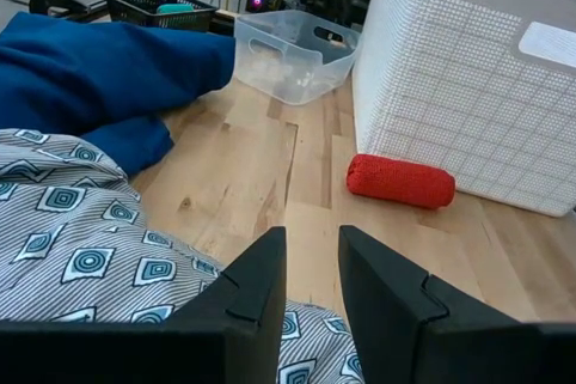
<question>Operator check: the pale grey-blue patterned garment located at (25, 244) left or right of TCP?</question>
<answer>left</answer>
<question>how far is the pale grey-blue patterned garment located at (25, 244) in front of gripper along the direction its pointing</question>
<answer>4.5 centimeters</answer>
<question>To point my fingers straight at the pale grey-blue patterned garment located at (25, 244), up or down in my image?</question>
<answer>down</answer>
